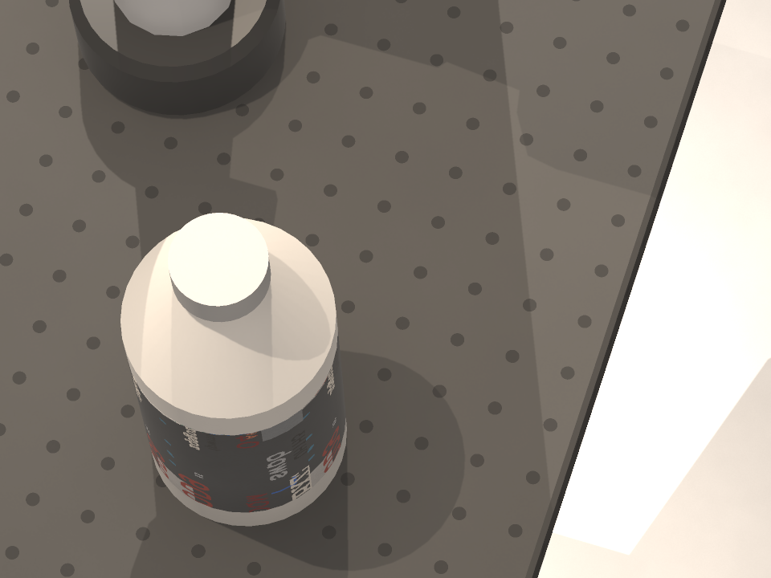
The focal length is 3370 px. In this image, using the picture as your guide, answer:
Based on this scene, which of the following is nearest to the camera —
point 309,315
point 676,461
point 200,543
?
point 309,315

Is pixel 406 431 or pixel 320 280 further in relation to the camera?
pixel 406 431

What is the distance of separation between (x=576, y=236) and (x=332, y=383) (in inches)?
5.55

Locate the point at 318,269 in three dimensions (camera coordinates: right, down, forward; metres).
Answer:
(-0.021, -0.006, 1.046)

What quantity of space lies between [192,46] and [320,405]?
0.526 feet

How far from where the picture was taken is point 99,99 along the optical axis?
1.191m

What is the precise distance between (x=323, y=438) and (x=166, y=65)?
15.2 centimetres

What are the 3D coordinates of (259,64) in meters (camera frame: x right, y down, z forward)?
(-0.044, -0.078, 1.178)

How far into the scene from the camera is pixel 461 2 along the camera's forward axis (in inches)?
47.33

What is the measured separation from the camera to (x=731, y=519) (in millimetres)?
1895

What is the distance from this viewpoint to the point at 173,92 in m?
1.167

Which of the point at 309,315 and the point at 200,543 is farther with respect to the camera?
the point at 200,543

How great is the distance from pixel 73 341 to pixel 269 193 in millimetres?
86

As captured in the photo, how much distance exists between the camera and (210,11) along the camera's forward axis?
115.3 cm

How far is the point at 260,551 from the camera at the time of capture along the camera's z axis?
3.700 ft

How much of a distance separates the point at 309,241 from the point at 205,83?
0.214 feet

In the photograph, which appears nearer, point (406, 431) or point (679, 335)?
point (406, 431)

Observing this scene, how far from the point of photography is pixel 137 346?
3.394 ft

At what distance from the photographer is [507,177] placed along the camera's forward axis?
1.176m

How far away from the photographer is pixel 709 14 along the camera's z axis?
1.198 metres

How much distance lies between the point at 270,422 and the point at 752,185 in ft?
3.173

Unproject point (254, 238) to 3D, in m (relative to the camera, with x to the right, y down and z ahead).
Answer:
(-0.039, -0.015, 1.002)

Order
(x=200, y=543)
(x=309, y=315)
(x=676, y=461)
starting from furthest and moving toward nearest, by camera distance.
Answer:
(x=676, y=461) → (x=200, y=543) → (x=309, y=315)
